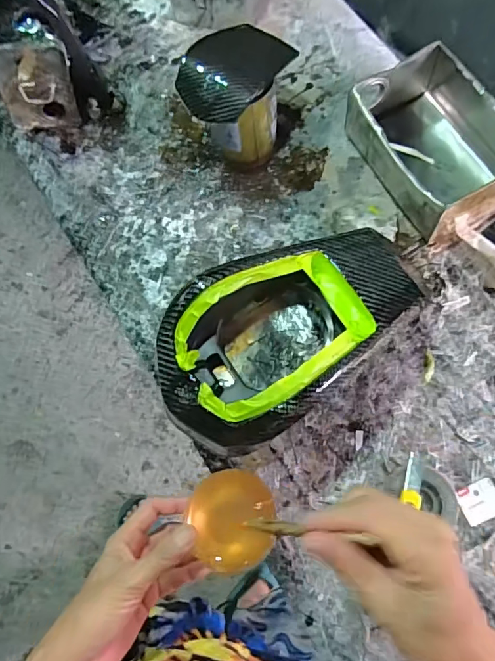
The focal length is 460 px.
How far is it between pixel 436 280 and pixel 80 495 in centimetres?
111.2

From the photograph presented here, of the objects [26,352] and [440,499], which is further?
[26,352]

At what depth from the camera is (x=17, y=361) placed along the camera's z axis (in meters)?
1.417

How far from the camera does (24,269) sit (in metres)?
1.488

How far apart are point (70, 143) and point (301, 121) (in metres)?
0.392

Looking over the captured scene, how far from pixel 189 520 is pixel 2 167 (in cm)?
154.3

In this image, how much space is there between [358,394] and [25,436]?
1.089 meters

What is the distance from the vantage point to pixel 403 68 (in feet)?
2.243

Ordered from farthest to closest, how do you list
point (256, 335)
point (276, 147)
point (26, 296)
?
point (26, 296)
point (276, 147)
point (256, 335)

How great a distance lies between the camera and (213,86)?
64.1 centimetres

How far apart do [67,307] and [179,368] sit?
1.131 meters

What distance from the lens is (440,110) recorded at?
755mm

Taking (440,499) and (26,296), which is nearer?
(440,499)

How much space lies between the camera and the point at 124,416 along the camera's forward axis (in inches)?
53.11

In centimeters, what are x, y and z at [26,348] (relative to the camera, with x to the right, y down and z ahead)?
(-68.0, 5.6, 142.6)

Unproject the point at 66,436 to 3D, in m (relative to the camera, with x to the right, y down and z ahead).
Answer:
(-0.524, 0.307, 1.342)

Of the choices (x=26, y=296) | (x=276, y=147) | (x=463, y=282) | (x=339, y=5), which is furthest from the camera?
(x=26, y=296)

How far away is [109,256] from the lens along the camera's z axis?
2.361ft

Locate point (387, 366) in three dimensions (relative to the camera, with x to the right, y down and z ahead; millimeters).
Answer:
(193, 50, 642)

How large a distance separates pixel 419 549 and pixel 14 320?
4.775 feet

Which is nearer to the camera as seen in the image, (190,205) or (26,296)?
(190,205)

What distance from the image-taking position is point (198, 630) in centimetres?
50.6

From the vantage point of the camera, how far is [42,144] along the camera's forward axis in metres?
0.783
